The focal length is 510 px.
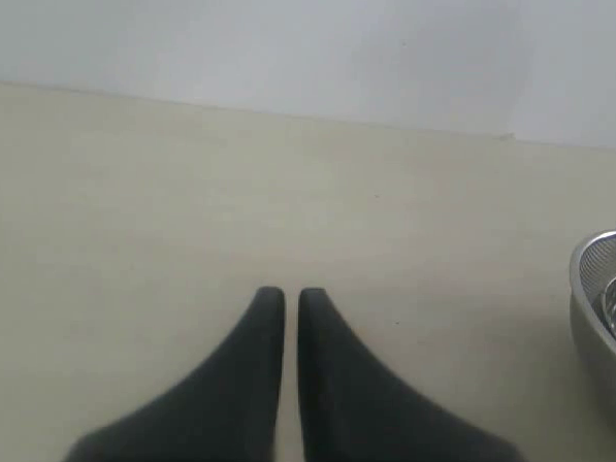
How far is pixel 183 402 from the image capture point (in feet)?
0.240

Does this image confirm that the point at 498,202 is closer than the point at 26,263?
No

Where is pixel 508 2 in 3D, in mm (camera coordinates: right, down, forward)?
(237, -271, 599)

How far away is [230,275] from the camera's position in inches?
15.85

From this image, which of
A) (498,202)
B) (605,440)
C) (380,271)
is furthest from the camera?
(498,202)

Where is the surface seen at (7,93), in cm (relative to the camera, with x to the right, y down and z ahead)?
(-36.4, -16.7, 60.8)

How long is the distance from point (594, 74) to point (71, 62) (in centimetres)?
65.6

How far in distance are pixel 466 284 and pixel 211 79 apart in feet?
1.312

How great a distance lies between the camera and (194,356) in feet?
1.101

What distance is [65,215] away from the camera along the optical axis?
0.434 meters

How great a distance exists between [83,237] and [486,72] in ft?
1.702

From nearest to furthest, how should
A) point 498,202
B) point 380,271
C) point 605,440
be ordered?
1. point 605,440
2. point 380,271
3. point 498,202

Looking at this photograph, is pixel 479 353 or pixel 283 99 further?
pixel 283 99

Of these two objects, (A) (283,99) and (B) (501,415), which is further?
(A) (283,99)

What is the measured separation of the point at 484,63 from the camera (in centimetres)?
64.3

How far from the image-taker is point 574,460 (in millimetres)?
317

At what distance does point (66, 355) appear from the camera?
12.66 inches

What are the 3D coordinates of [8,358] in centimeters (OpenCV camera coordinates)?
(-18.2, 7.7, 31.4)

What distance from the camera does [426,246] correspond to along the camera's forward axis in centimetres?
47.3

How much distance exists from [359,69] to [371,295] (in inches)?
13.48

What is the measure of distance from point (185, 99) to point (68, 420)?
1.489 ft

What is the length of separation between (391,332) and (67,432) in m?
0.218

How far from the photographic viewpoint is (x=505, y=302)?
0.425 metres
